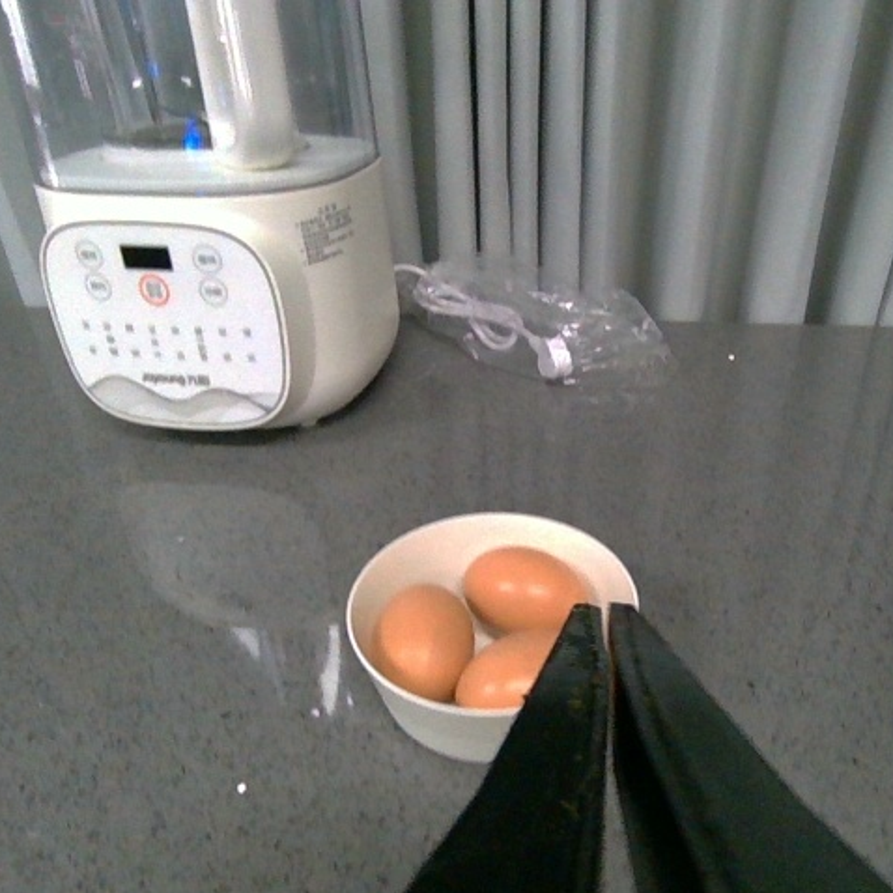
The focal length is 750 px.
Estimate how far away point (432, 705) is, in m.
0.260
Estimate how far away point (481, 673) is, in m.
0.278
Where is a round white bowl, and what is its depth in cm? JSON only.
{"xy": [436, 552], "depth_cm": 34.2}
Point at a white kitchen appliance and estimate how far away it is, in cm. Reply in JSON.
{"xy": [215, 260], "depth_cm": 42.2}
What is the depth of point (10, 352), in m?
0.628
